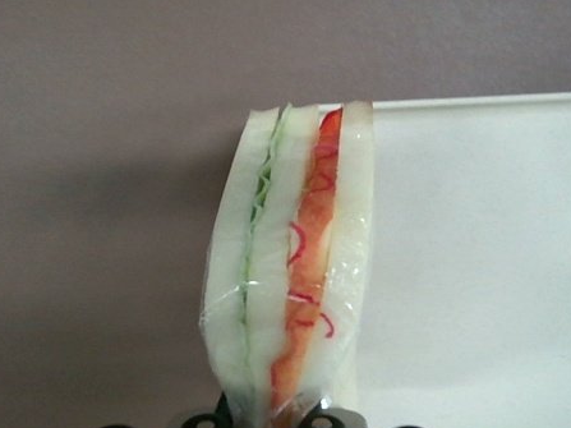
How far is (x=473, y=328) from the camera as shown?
26.7 cm

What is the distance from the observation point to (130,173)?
0.271 metres

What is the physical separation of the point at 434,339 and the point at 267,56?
0.176 metres

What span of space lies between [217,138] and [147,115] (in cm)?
3.8

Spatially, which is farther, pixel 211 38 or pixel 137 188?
pixel 137 188

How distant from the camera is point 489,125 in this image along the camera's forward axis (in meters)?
0.245

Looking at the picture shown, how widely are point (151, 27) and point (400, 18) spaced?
124mm

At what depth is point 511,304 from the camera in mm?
262

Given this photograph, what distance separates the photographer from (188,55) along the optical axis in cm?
25.5

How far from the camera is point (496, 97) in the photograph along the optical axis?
0.796 feet

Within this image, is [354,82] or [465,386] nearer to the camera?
[354,82]

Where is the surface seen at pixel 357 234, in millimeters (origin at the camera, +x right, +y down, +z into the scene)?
(22, 6, 154)

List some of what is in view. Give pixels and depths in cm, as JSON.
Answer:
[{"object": "sandwich", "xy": [293, 259], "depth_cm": 14.7}]

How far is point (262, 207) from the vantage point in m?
0.163

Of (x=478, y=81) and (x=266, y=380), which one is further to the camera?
(x=478, y=81)

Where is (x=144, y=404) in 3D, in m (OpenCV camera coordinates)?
(-0.085, 0.115, 0.300)

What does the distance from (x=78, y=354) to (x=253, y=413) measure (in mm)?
207

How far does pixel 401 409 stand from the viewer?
0.281 metres
